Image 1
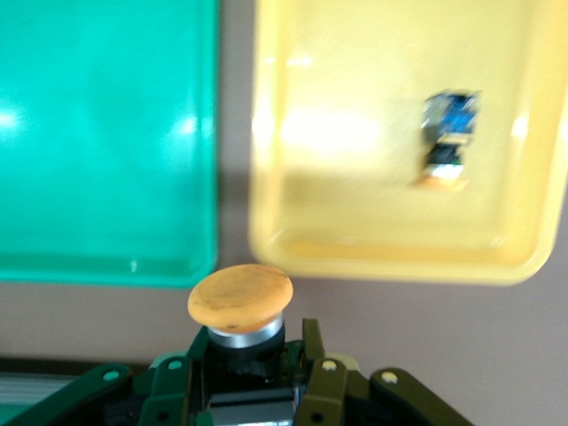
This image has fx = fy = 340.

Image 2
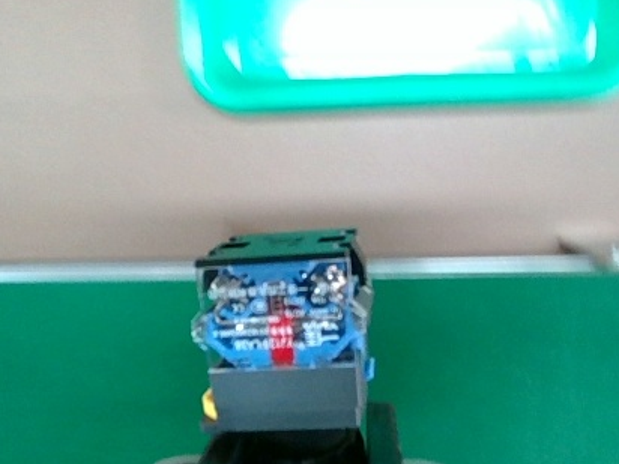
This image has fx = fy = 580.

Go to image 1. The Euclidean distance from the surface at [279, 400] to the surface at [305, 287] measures 0.21 m.
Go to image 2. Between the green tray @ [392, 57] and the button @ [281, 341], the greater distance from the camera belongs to the green tray.
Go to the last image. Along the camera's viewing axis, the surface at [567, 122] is 0.33 m out.
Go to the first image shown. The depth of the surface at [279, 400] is 0.13 m.
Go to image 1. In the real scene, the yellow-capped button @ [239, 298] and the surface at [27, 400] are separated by 0.28 m, point to point.
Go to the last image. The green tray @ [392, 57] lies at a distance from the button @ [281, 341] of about 0.25 m.
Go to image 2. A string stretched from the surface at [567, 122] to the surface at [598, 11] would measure 0.06 m.
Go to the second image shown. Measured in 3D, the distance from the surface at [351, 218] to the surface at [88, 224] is 0.17 m.
